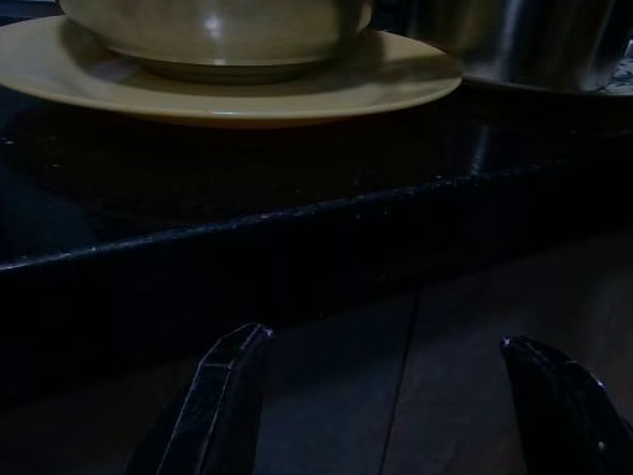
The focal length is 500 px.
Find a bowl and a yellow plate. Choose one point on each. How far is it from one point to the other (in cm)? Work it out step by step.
Bowl: at (245, 35), depth ≈ 21.2 cm
Yellow plate: at (45, 57), depth ≈ 22.4 cm
Offset in the image plane ≈ 9.3 cm
Depth offset = 22.4 − 21.2 = 1.2 cm
Total distance = √(offset in the image plane² + depth offset²) = √(9.3² + 1.2²) = 9.4 cm
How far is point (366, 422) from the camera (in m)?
0.293
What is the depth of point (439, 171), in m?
0.204
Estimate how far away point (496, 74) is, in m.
0.299
